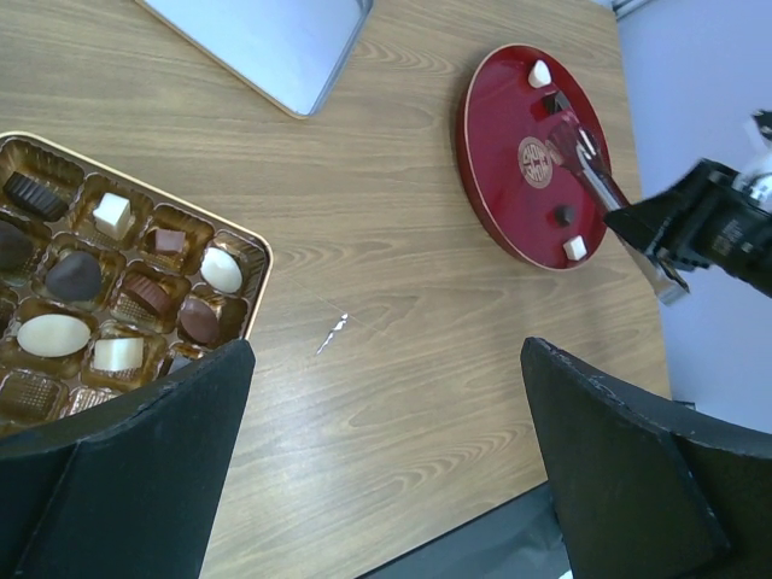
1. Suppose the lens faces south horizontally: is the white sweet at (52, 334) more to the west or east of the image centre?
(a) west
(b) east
(b) east
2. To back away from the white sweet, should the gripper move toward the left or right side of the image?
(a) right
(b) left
(a) right
